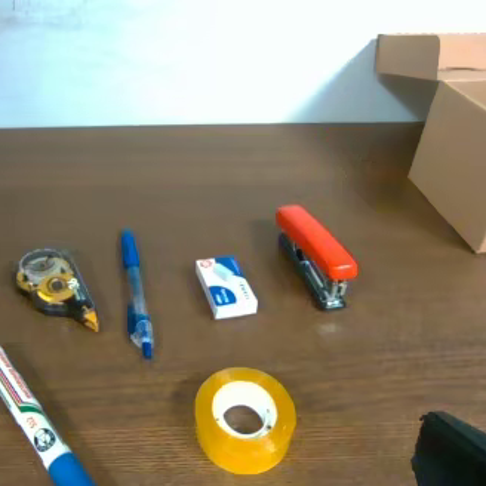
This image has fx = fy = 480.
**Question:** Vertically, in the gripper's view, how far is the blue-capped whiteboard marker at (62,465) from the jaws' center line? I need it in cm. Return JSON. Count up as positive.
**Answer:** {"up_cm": -12.2}

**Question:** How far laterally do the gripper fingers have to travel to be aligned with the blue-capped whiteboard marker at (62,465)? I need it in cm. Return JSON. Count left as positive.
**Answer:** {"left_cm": 6.2}

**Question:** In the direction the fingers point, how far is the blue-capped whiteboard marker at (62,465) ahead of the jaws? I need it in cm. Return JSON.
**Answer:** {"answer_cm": 10.1}

